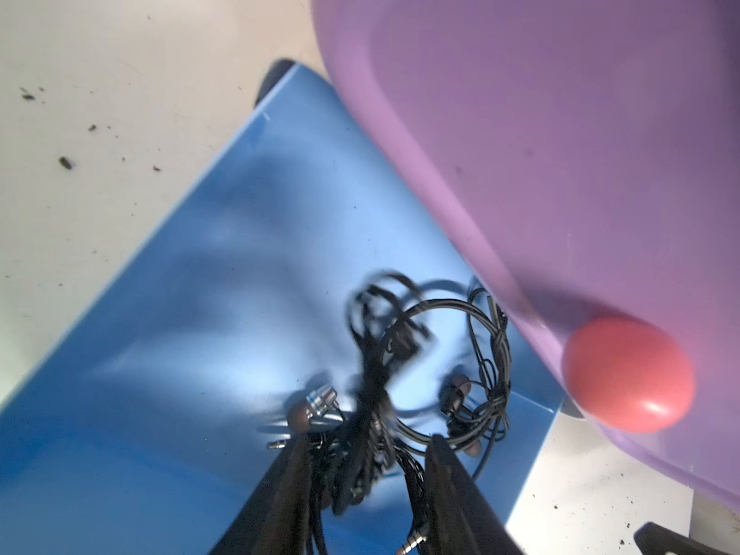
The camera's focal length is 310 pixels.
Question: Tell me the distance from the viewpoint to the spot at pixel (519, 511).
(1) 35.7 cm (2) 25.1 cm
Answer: (2)

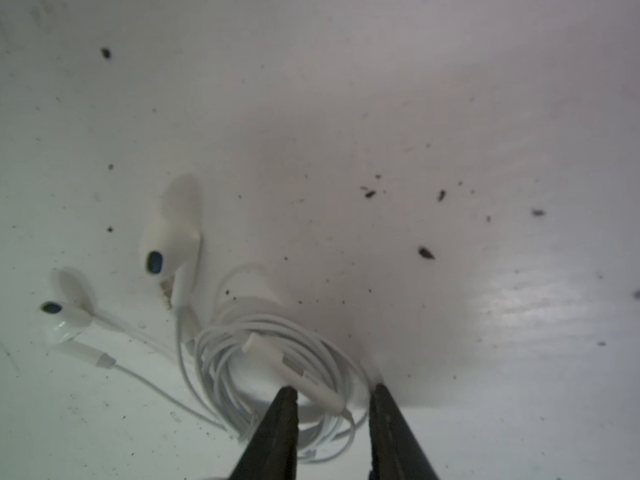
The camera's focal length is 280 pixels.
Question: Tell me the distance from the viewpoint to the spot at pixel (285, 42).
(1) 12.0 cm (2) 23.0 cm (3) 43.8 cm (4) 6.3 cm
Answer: (4)

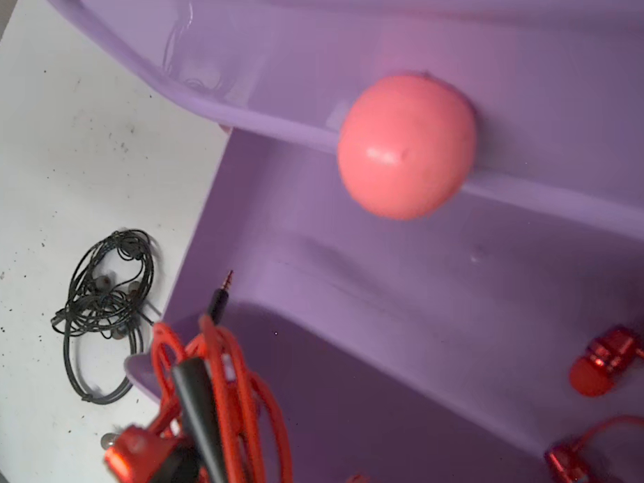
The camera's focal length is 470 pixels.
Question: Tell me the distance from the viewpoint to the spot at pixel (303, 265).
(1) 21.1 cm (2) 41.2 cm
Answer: (1)

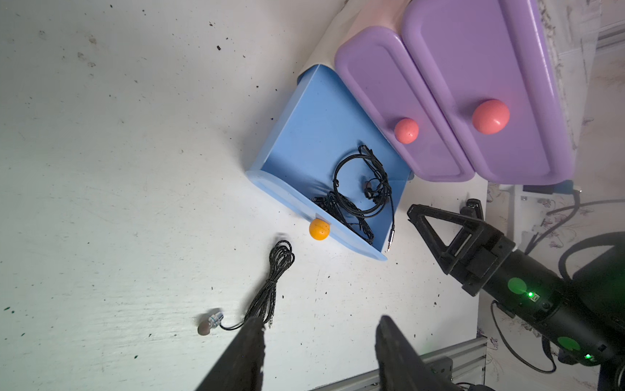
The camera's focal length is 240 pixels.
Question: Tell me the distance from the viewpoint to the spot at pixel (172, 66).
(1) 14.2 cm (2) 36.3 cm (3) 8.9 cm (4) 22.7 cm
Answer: (4)

